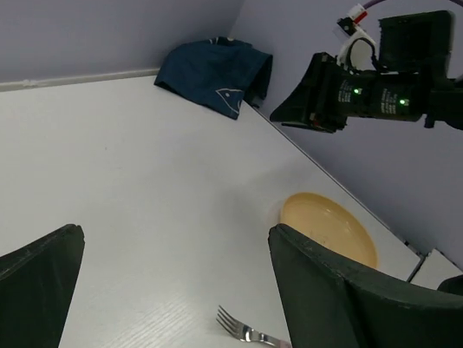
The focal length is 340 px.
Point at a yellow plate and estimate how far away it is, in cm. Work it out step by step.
Location: (312, 214)
Edge pixels: (287, 200), (376, 250)
Size in the image = sqrt((376 - 287)^2 + (250 - 200)^2) = 102 px
True size ≈ 18.7 cm
Depth = focal length * true size / size in the image = 340 * 18.7 / 102 = 62.3 cm
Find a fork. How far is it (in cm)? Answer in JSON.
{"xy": [237, 328], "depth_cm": 45.2}
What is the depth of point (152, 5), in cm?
71.7
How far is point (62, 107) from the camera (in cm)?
63.3
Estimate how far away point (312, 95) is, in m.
0.480
